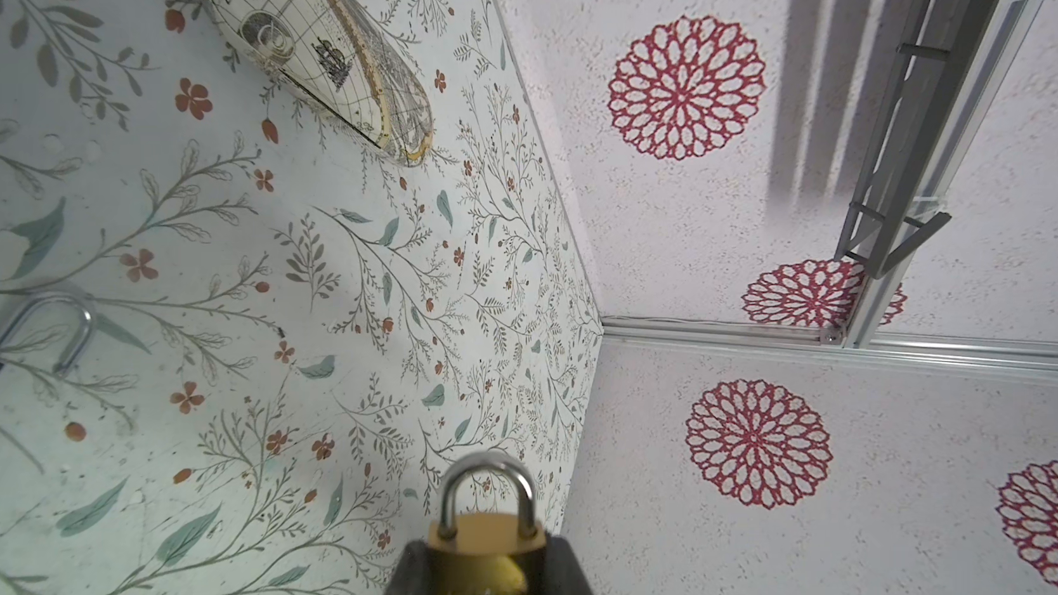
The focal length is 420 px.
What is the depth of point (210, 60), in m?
0.21
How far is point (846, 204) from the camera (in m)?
0.54
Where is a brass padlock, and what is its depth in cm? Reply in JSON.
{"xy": [485, 548], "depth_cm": 8.4}
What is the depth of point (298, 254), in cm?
26.0
